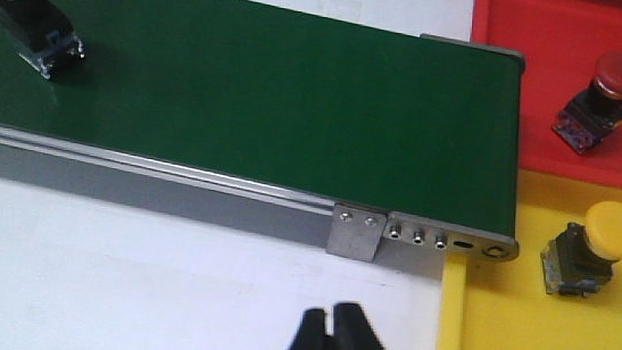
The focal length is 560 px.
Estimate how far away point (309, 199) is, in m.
0.338
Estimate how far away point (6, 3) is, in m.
0.312
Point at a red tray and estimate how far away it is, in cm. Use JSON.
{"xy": [562, 8], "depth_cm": 54.0}
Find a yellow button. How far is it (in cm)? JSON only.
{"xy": [618, 232], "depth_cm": 33.2}
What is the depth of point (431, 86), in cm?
38.6
